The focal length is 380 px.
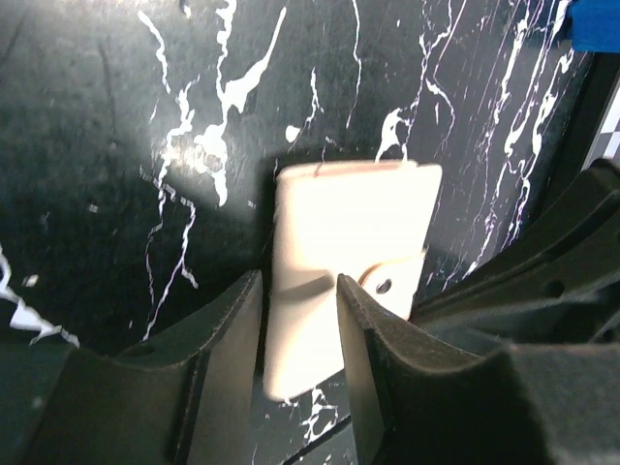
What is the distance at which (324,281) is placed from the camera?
0.152 m

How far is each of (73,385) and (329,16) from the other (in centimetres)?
13.2

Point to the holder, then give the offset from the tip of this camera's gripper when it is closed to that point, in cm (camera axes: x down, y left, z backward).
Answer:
[350, 232], offset (-1.9, -2.0, 0.3)

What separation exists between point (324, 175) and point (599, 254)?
11.3 cm

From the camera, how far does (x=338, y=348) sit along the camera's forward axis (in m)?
0.177

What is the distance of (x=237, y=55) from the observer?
0.371ft

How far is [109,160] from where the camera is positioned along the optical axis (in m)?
0.102

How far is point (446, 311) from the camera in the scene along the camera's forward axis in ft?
0.605

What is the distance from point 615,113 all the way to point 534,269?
0.239 metres

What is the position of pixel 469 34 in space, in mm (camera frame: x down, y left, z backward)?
(-97, -80, -180)

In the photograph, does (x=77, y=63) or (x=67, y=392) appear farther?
(x=77, y=63)

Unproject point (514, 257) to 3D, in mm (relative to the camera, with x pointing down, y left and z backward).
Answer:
(10, -100, -178)

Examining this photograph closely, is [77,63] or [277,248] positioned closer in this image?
[77,63]

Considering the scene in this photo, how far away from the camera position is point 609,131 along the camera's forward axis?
12.51 inches

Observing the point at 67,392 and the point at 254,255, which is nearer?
the point at 67,392

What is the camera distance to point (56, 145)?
0.305 ft

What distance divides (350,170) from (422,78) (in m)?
0.066

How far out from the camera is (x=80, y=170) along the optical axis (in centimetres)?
9.9
